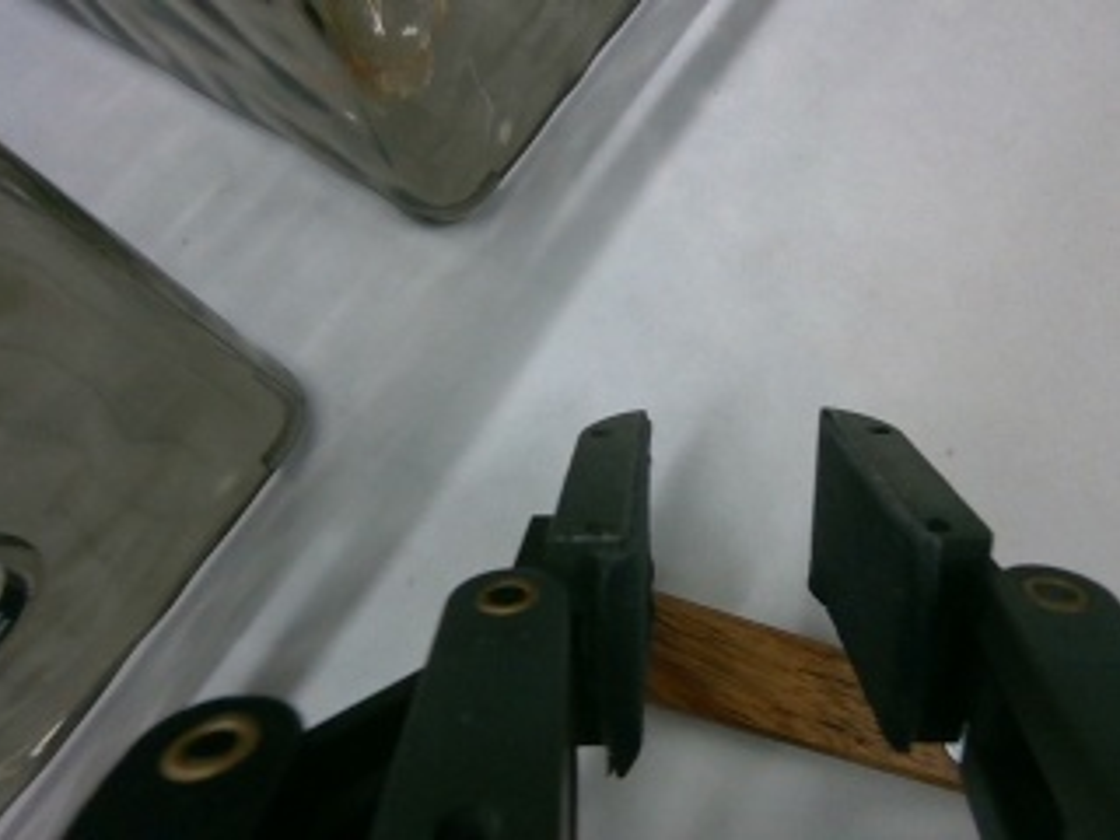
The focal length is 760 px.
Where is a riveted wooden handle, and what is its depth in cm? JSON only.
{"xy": [747, 673], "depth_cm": 10.9}
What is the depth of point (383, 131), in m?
0.113
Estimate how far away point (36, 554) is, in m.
0.087
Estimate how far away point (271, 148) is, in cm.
14.1
